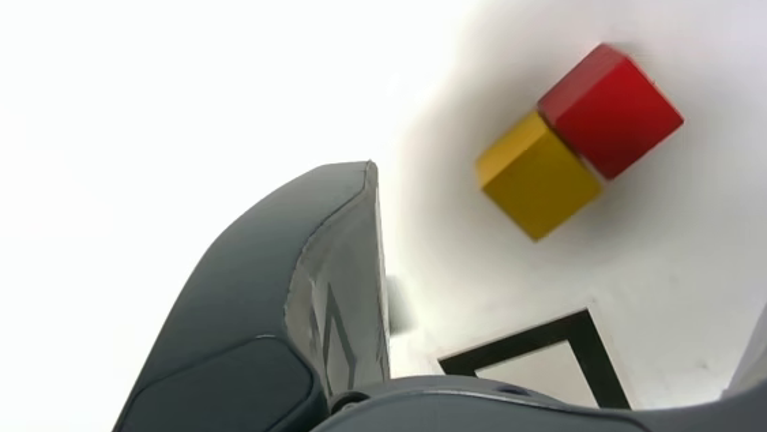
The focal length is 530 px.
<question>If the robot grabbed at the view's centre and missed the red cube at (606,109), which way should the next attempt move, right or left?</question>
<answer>right</answer>
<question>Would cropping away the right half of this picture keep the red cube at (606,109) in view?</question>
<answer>no</answer>
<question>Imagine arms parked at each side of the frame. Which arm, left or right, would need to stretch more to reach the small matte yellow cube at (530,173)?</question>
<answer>left</answer>
